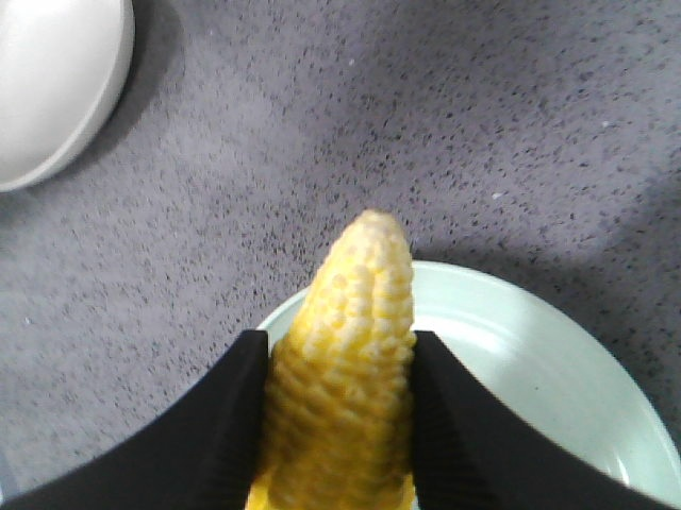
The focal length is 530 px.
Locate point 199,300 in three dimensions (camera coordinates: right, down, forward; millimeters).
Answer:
(-75, 32, 284)

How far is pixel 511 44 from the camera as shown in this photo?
24.4cm

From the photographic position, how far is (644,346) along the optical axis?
7.66 inches

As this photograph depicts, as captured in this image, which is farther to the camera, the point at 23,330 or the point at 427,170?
the point at 23,330

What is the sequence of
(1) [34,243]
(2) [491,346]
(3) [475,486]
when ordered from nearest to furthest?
(3) [475,486] < (2) [491,346] < (1) [34,243]

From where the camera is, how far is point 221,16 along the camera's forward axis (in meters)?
0.327

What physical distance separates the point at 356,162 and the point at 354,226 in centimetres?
15.2

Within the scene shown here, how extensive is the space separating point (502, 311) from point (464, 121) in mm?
95

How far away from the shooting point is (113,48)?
32.8cm

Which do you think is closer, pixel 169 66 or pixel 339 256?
pixel 339 256

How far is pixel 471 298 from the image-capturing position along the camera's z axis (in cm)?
20.3

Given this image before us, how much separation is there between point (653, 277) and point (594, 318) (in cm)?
2.6

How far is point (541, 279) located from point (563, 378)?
0.042 metres

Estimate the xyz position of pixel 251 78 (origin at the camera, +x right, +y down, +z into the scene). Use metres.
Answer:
(-0.050, -0.095, 0.305)

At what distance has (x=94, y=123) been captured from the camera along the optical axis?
336 mm

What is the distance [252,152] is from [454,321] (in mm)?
149

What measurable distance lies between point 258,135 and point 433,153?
103 mm

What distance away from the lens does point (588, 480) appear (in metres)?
0.064

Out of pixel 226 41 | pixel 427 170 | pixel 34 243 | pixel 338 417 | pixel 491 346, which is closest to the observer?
pixel 338 417

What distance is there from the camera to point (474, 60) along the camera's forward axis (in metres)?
0.250

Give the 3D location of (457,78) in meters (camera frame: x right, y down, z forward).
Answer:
(0.057, -0.078, 0.251)

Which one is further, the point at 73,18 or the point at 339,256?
the point at 73,18

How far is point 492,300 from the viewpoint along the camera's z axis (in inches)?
7.80
